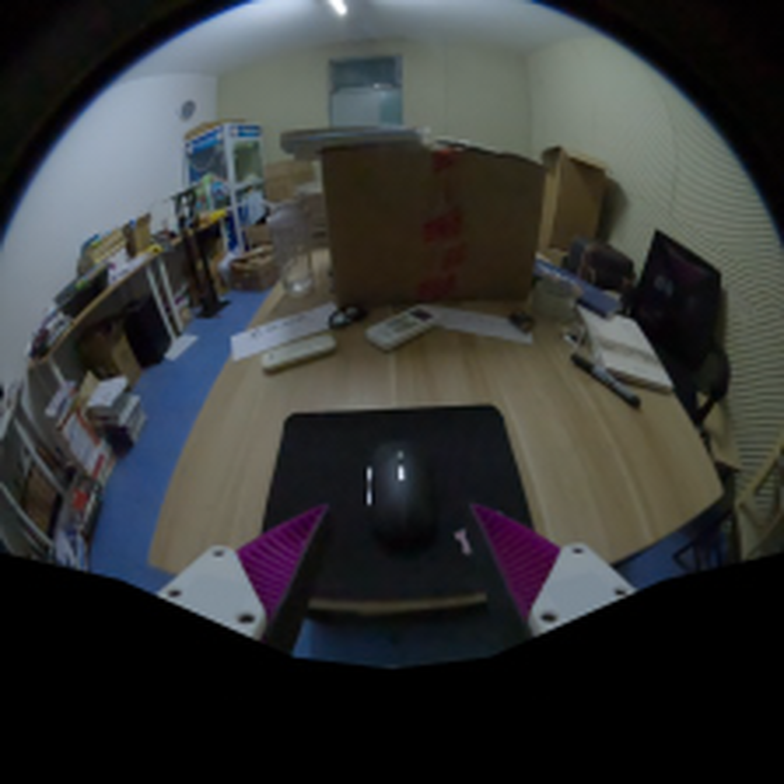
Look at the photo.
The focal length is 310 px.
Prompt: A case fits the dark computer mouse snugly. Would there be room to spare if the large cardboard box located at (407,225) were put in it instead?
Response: No.

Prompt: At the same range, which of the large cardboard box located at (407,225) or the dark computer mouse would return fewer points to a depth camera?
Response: The dark computer mouse.

